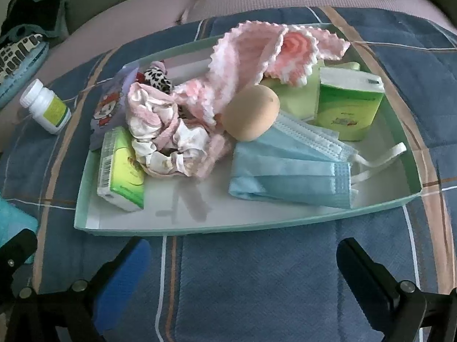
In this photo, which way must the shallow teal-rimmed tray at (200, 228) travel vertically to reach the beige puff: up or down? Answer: up
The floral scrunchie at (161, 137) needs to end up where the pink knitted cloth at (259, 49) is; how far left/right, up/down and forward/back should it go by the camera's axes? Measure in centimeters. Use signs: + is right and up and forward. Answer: [+8.4, +9.7, +2.9]
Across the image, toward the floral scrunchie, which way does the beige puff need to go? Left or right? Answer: left
